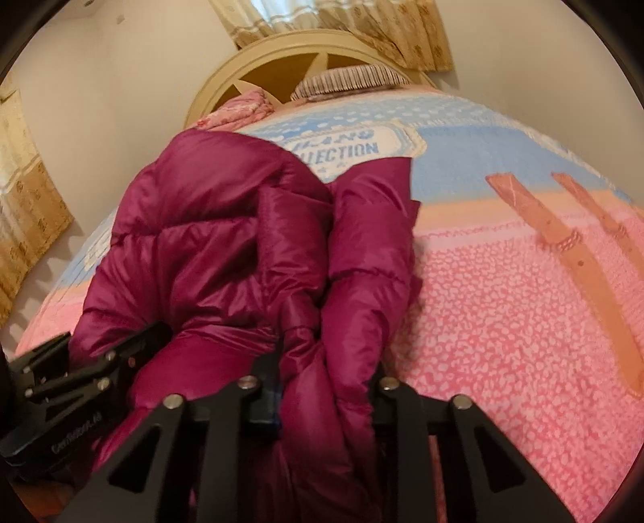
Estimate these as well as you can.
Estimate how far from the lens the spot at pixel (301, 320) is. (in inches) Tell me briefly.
Approximately 3.8 inches.
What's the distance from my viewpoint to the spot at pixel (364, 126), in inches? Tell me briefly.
Estimated at 17.9 inches.
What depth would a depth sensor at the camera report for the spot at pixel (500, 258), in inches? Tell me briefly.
Estimated at 5.7 inches.
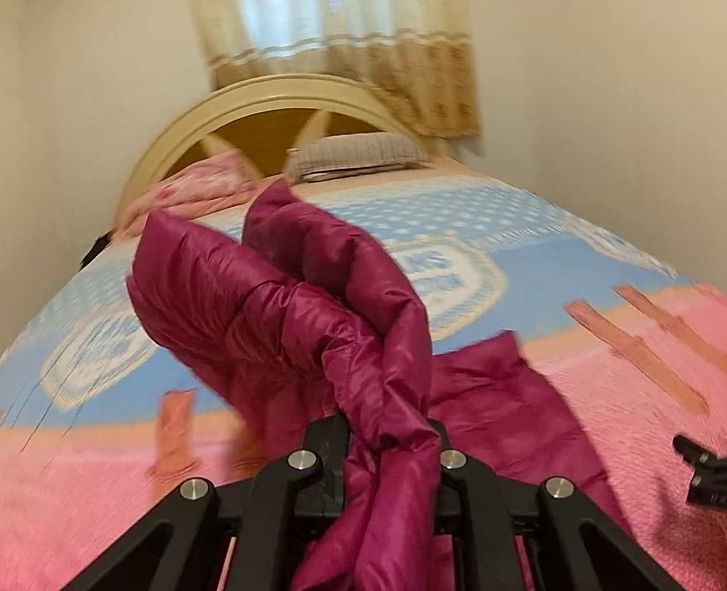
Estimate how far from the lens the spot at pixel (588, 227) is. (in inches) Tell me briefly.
Approximately 29.3 inches.
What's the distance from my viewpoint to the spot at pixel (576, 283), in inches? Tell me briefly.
Estimated at 20.1 inches.
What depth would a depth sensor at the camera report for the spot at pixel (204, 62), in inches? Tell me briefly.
Estimated at 53.7 inches.
